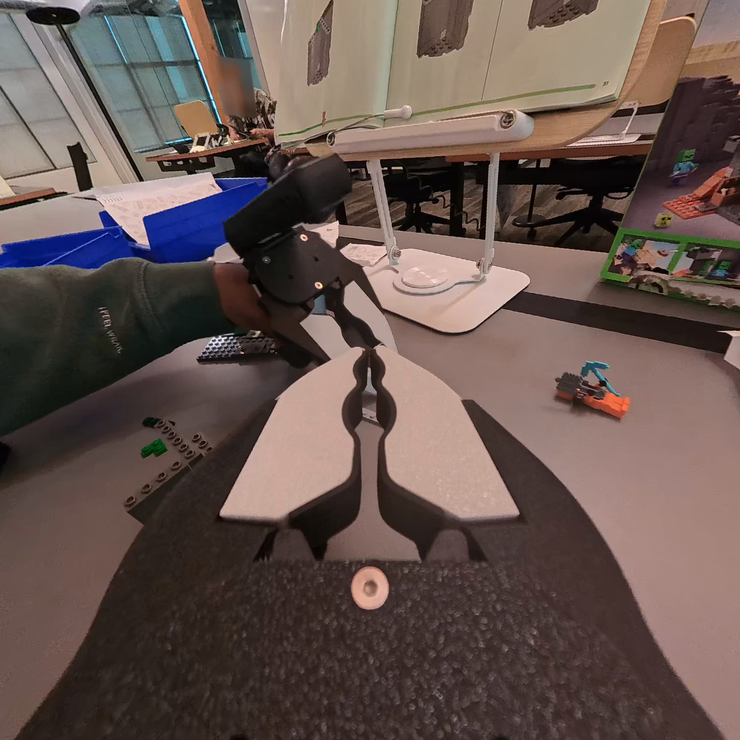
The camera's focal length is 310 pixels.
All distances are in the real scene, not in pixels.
Euclidean point 324,212–point 64,16 = 4997 mm
depth to point 324,212 = 179 mm
point 313,421 distance to camera = 88 mm
point 338,7 depth value = 304 mm
depth reading for point 64,16 = 2860 mm
